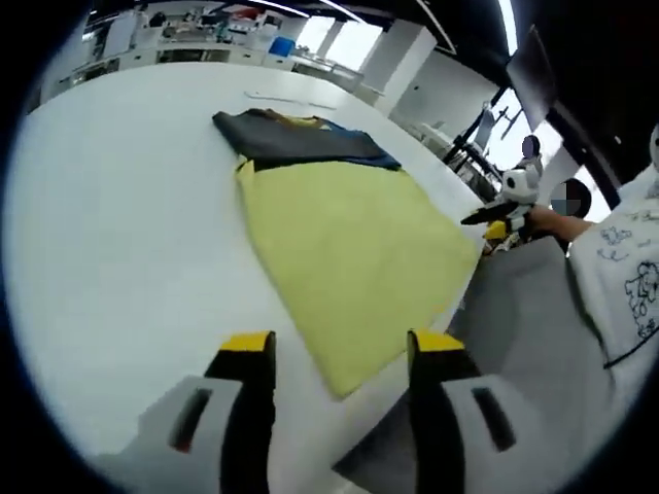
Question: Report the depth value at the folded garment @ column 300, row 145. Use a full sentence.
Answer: The camera is separated from the folded garment @ column 300, row 145 by 0.293 meters.

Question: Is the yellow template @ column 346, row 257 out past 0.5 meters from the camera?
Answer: nope

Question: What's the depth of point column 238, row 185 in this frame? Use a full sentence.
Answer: Judging by eye, point column 238, row 185 is 0.202 meters from the camera.

